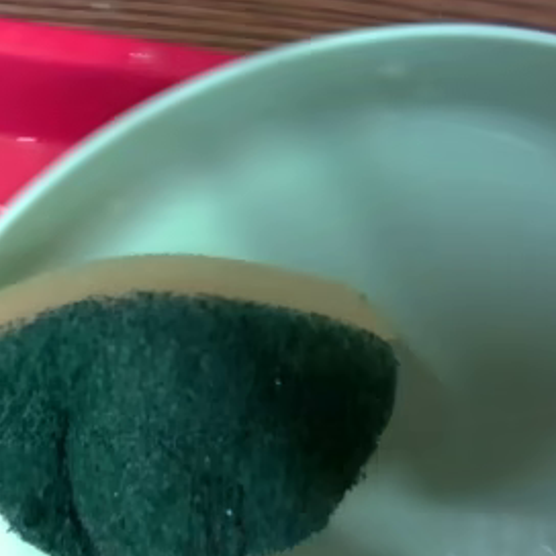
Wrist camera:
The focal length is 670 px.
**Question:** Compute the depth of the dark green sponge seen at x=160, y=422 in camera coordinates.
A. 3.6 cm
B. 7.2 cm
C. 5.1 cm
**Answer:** B

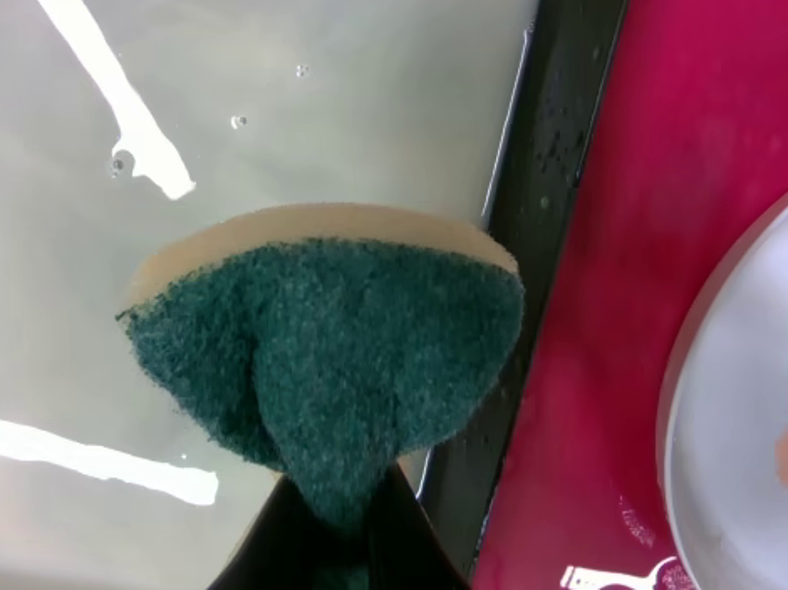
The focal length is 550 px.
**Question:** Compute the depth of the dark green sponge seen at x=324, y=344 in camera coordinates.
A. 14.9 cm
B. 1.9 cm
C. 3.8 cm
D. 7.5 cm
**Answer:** D

